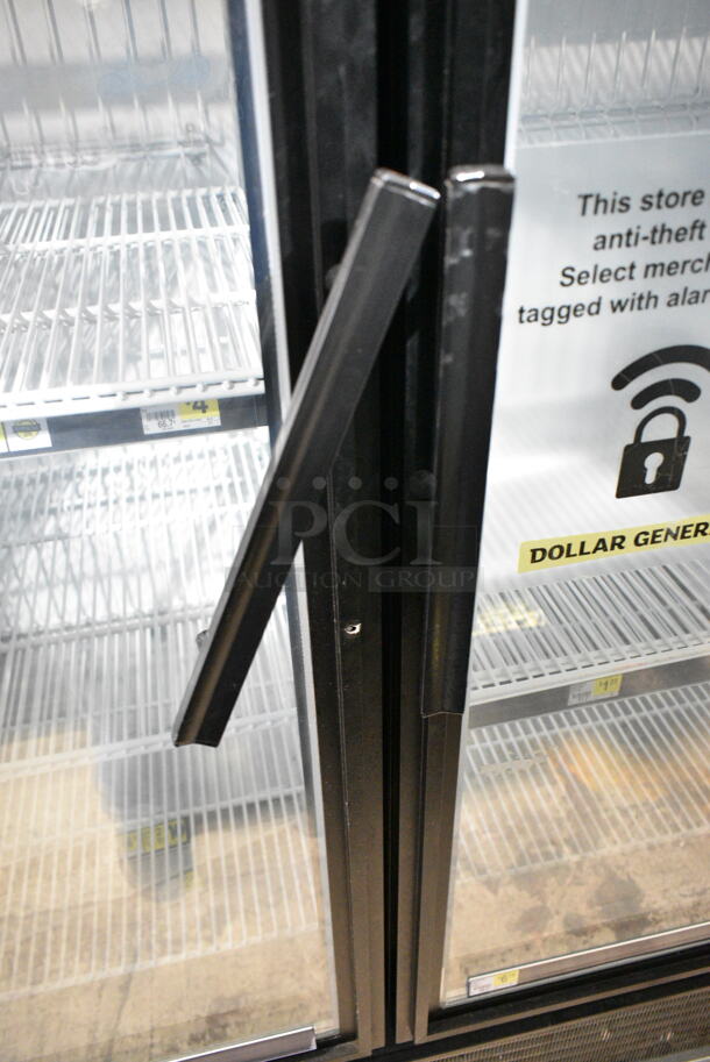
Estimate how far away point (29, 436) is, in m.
0.549
